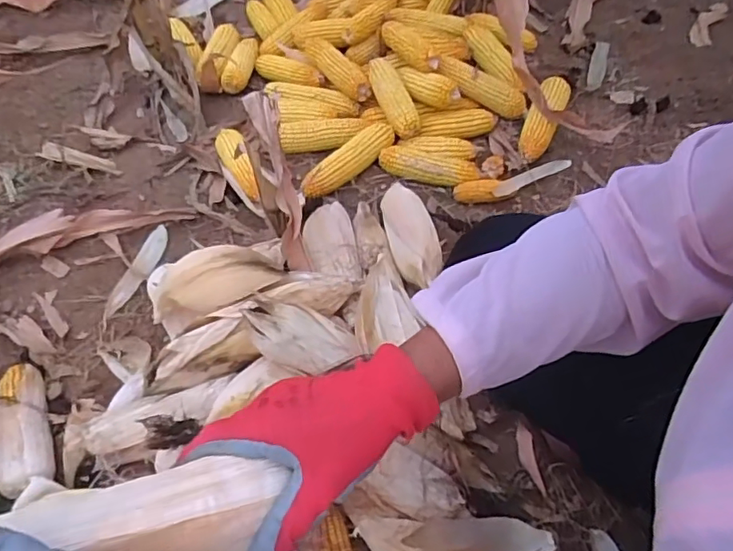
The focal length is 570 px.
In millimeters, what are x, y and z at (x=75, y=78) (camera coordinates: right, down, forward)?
(-655, -442, 1276)

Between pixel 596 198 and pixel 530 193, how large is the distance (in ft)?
2.11

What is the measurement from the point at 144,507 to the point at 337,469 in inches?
4.06

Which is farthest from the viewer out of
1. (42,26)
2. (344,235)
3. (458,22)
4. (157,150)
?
(42,26)

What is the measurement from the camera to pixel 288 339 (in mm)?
659

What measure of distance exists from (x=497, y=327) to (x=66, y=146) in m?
1.07

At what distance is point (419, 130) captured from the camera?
42.87 inches

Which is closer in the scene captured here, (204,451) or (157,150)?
(204,451)

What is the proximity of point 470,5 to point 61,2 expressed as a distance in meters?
1.06

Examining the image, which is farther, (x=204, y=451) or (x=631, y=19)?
(x=631, y=19)

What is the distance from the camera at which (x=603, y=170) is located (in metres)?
1.07

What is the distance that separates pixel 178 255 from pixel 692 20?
1.35 metres

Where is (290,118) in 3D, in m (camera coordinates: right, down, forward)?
(-0.152, -0.312, 1.124)

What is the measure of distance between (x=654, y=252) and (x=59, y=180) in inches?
41.72

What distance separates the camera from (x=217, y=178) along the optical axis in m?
1.07

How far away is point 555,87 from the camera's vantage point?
111.4 cm

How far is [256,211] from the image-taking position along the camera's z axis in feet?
3.28

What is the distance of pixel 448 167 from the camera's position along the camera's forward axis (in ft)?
3.40

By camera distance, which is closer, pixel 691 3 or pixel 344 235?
pixel 344 235

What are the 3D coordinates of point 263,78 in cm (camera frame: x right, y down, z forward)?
(-22.7, -43.5, 125.3)

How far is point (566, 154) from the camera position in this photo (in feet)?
3.52

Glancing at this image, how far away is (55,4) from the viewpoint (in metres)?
1.49

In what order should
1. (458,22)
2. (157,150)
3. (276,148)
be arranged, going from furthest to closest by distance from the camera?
1. (458,22)
2. (157,150)
3. (276,148)
